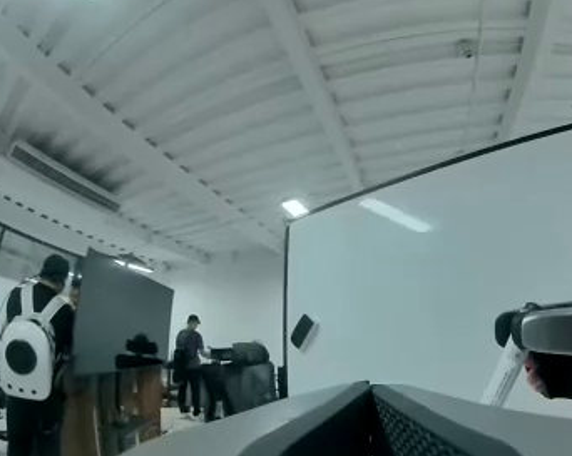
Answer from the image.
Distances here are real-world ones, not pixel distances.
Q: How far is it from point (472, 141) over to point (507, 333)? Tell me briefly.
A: Somewhere around 269 cm.
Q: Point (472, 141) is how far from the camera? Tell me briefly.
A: About 201 cm.
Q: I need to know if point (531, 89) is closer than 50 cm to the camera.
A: no
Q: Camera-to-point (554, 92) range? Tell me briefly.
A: Roughly 122 cm from the viewpoint.
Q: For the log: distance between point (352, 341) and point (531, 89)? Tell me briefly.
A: approx 217 cm
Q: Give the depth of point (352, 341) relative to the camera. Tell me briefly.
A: Around 69 cm.
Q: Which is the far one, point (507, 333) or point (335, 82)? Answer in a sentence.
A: That's point (335, 82).
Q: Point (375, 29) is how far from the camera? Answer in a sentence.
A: It's roughly 134 cm from the lens.
